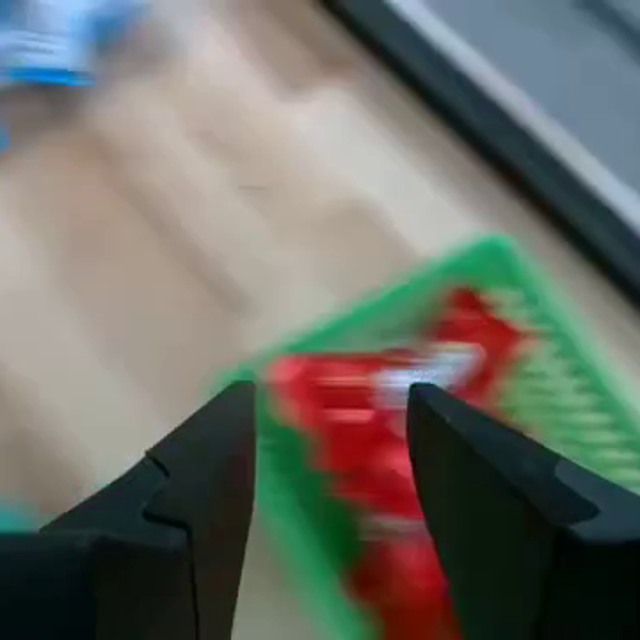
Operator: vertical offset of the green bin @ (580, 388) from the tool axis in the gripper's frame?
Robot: 0.032 meters down.
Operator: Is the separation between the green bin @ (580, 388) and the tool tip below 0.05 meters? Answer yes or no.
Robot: No.
